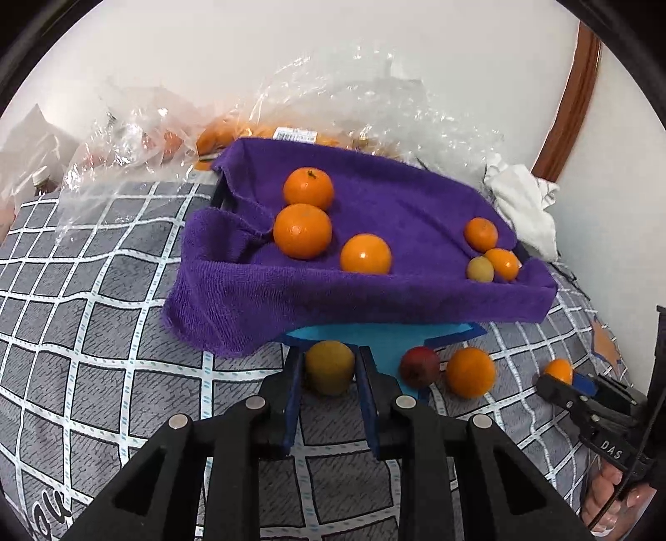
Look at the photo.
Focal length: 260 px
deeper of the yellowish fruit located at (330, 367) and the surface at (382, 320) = the surface at (382, 320)
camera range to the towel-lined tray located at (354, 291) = 5.2 inches
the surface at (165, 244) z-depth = 6.1 inches
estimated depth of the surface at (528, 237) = 11.7 inches
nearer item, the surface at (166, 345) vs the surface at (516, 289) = the surface at (166, 345)
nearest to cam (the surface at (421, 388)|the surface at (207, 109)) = the surface at (421, 388)
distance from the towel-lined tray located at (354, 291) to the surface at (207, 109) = 12.7 inches
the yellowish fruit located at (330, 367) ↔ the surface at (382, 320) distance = 2.1 inches
